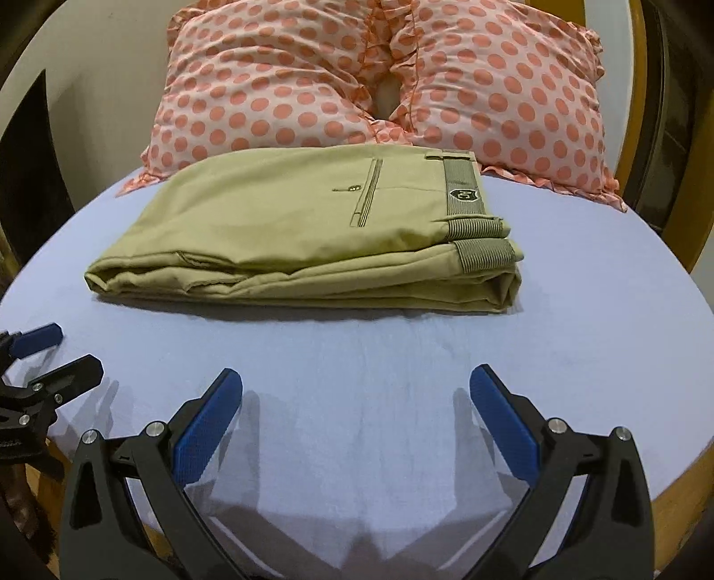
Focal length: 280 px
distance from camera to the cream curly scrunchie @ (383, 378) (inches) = cream curly scrunchie not visible
pixel (218, 117) camera depth (inches) = 13.0
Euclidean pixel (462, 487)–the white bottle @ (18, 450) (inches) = not found
depth reading for pixel (221, 498) (inches) = 3.1
camera range to the bed @ (401, 379) (inches) = 4.8
